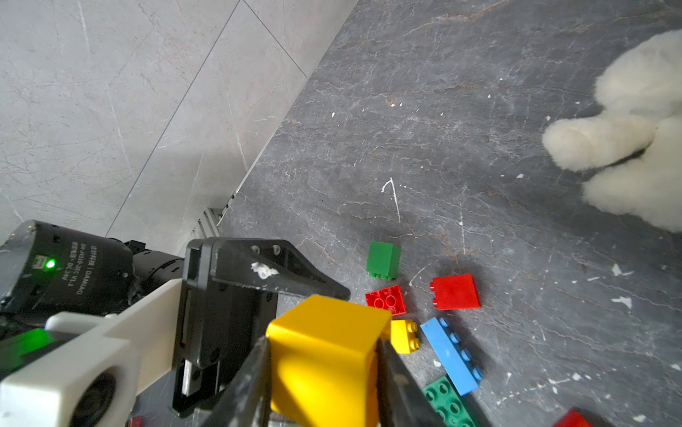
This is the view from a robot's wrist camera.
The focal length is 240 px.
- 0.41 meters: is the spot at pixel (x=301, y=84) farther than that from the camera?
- yep
